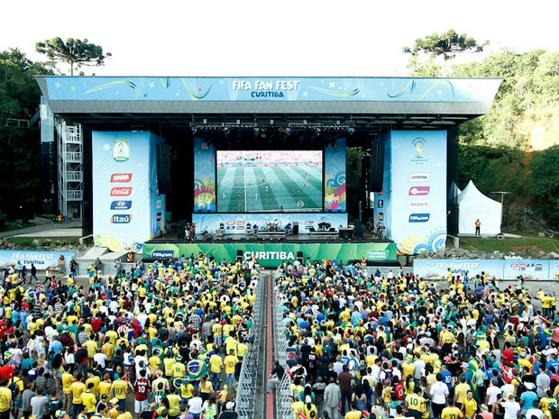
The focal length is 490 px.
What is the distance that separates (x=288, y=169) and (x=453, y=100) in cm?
1064

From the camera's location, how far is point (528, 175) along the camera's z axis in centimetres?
3741

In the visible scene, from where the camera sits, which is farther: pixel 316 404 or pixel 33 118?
pixel 33 118

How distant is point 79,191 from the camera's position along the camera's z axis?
163ft

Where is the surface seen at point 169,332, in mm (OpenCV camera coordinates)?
(-2535, 2838, 11234)

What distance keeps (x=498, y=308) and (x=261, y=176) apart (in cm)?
1928

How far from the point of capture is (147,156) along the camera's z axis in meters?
28.2

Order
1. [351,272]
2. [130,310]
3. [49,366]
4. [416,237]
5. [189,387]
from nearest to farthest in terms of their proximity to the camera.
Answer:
[189,387]
[49,366]
[130,310]
[351,272]
[416,237]

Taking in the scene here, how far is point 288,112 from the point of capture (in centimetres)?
2608

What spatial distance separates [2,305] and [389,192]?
20953 mm

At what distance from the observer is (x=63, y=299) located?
14.1m

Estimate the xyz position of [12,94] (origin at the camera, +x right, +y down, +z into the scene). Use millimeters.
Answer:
(-25677, -11085, 46625)

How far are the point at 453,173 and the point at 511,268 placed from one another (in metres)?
9.53

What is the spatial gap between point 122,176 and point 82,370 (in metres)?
19.3

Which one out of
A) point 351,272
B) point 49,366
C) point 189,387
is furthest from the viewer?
point 351,272

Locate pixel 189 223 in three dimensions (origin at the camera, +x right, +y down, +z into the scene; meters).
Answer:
(-6.11, 0.92, 33.06)

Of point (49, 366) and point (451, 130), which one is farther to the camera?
point (451, 130)

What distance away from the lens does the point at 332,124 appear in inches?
1091

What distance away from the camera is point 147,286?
15.9 metres

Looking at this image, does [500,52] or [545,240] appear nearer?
[545,240]

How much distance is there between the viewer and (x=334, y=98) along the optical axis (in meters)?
26.0

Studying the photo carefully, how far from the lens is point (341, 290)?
614 inches

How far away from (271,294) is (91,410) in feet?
37.7
